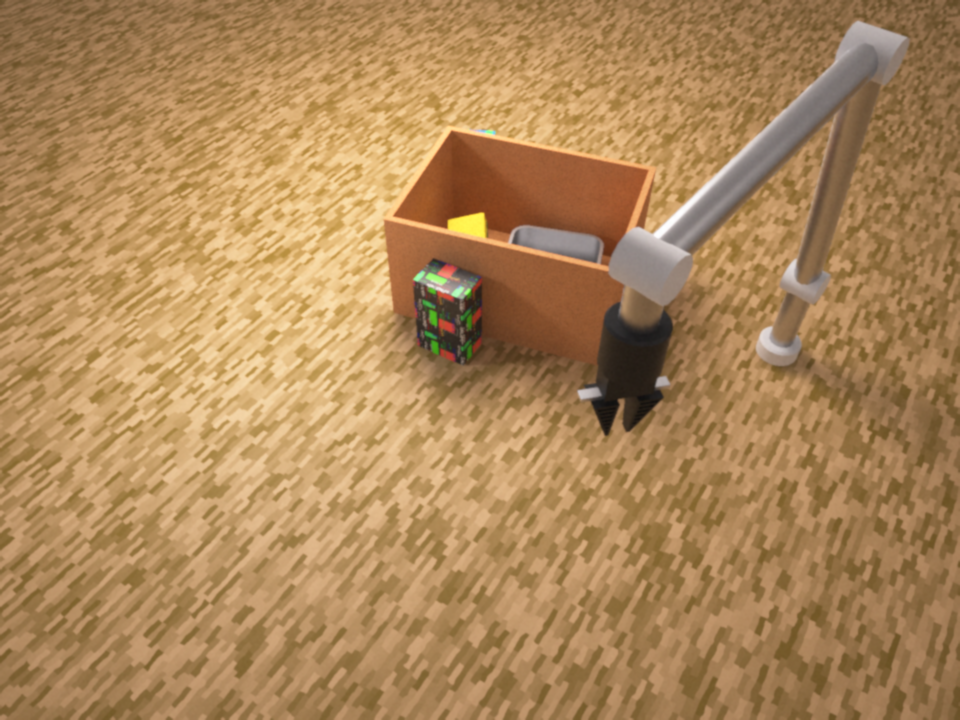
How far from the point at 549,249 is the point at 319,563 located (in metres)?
0.771

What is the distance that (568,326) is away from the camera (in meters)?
1.375

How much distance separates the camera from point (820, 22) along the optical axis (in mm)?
2294

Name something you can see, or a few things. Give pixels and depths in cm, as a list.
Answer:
- box (448, 310): 133.5 cm

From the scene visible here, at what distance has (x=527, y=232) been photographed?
158.3 centimetres

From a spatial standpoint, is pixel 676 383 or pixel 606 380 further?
pixel 676 383

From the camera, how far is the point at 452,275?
1.337m

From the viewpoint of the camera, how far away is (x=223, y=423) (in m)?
1.332

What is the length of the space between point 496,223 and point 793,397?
66.7 centimetres

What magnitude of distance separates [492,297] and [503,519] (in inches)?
15.33

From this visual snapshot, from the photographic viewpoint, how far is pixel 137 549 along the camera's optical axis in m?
1.177

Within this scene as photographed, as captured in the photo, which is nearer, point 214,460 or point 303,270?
point 214,460

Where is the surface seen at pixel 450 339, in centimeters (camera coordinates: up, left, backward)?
(3.5, 5.1, -138.6)

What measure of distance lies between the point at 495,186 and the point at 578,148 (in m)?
0.380

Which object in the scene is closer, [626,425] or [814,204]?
[626,425]

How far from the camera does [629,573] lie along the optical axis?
1.155m

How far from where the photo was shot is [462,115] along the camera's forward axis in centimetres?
196.1

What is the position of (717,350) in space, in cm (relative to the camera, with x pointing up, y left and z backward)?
(1.7, -42.6, -144.6)
